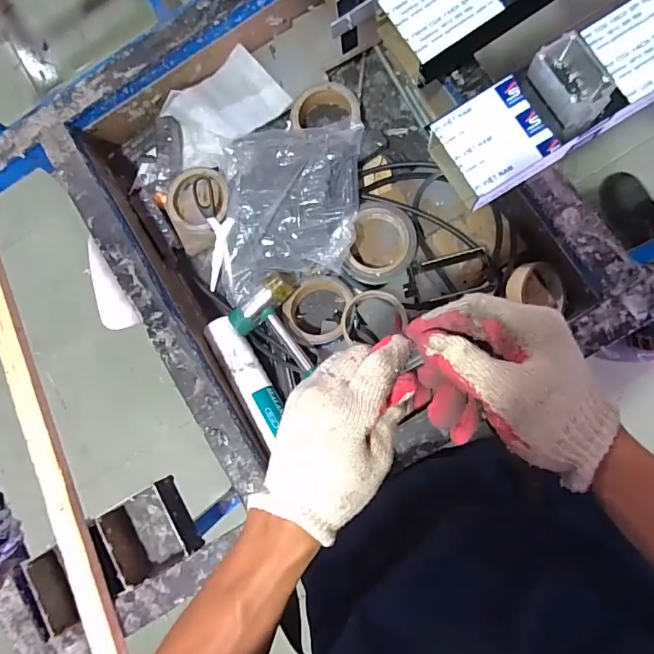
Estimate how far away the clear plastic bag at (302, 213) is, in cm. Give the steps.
Edge pixels: (248, 134), (247, 300)
True size ≈ 22.7 cm
Size in the image = √((248 - 247)² + (300 - 134)²) = 166 px
Focal length ≈ 470 px
Depth = focal length · true size / size in the image = 470 · 22.7 / 166 = 64.3 cm
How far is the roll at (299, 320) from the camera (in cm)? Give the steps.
Edge pixels: (282, 305), (348, 305)
True size ≈ 9.1 cm
Size in the image = 348 - 282 = 66 px
Depth = focal length · true size / size in the image = 470 · 9.1 / 66 = 64.8 cm
